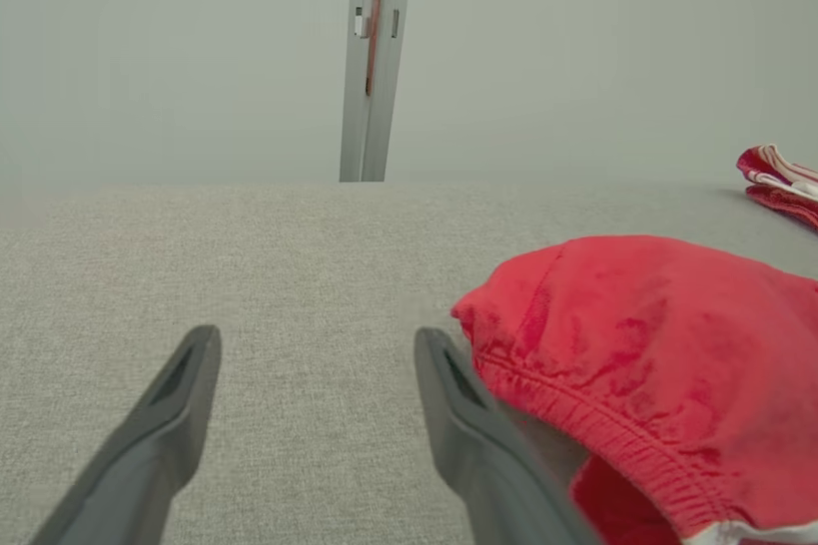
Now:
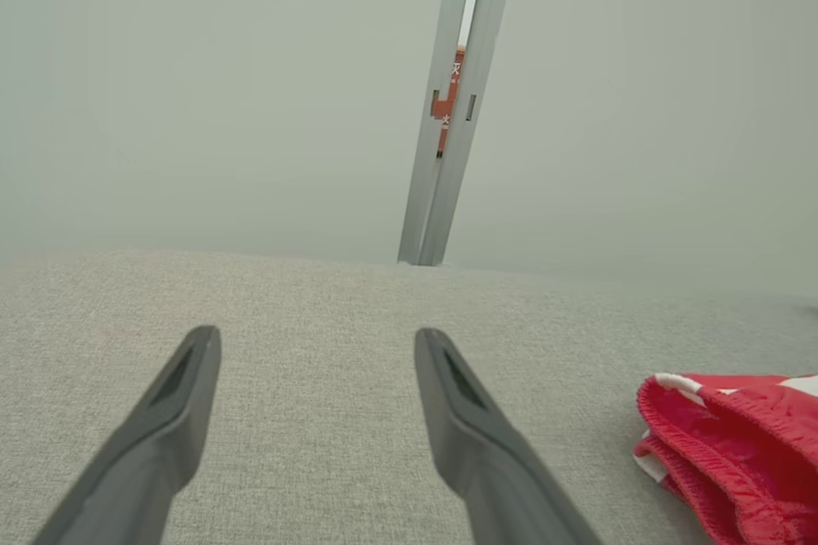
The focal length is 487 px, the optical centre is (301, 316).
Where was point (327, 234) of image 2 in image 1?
[266, 168]
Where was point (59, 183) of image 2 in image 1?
out of view
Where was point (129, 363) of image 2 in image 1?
[55, 281]
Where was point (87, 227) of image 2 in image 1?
[17, 181]
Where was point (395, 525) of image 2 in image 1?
[315, 388]
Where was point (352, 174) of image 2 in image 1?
[284, 102]
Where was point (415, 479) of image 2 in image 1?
[334, 350]
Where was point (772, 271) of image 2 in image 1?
[696, 171]
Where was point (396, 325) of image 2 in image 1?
[322, 228]
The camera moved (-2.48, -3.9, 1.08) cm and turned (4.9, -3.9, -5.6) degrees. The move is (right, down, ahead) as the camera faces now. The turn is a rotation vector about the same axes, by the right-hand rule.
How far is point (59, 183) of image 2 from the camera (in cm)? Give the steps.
In image 1: out of view, so can't triangulate
Estimated depth ≈ 73.0 cm
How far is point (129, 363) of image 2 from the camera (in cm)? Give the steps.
In image 1: (55, 281)
Lens distortion: small
Without the rotation = (55, 281) rotated by (-4.9, 3.9, 5.6) degrees = (99, 302)
Disparity in y = 302 - 363 = -61 px
Pixels from centre = 302 - 316 = -14 px
Depth = (focal length * move down - pixels from centre * move ahead) / disparity = (487 * (-3.9) - (-14) * 1.08) / (-61) = (-1899.3 - (-15.12)) / (-61) = -1884.18 / (-61) = 30.9 cm
